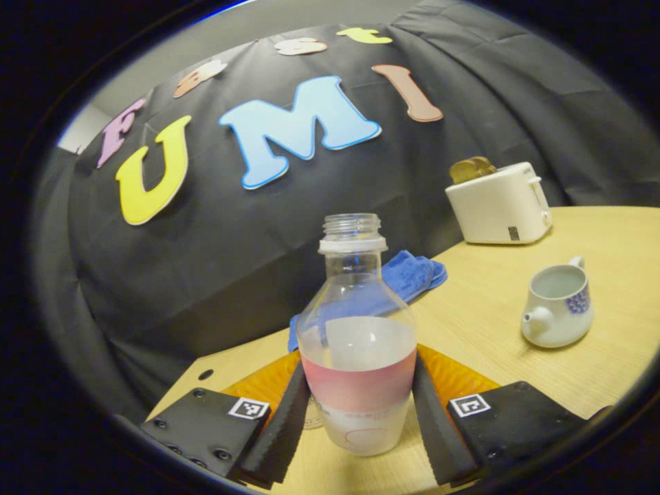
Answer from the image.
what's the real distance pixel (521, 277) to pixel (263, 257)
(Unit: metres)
0.538 m or so.
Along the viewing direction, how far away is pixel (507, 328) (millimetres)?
It's roughly 179 mm from the lens.
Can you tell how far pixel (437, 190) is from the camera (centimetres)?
I'd say 54.0 cm.
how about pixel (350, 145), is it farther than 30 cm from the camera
yes
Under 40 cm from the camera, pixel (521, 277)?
yes
